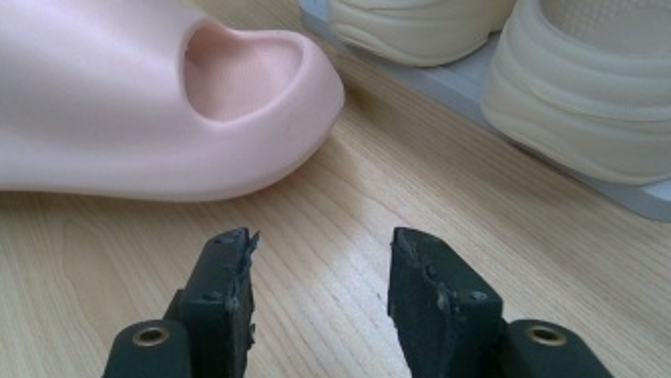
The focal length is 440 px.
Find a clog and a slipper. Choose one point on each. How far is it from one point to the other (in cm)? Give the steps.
Clog: at (418, 33), depth ≈ 19.8 cm
Slipper: at (107, 97), depth ≈ 17.4 cm
Difference in the image plane ≈ 13.7 cm
Depth difference = 19.8 − 17.4 = 2.4 cm
Total distance = √(difference in the image plane² + depth difference²) = √(13.7² + 2.4²) = 13.9 cm
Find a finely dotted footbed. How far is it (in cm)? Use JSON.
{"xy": [669, 23], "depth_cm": 16.4}
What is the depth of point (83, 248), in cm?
22.3
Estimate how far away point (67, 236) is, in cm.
22.9
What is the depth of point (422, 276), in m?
0.084
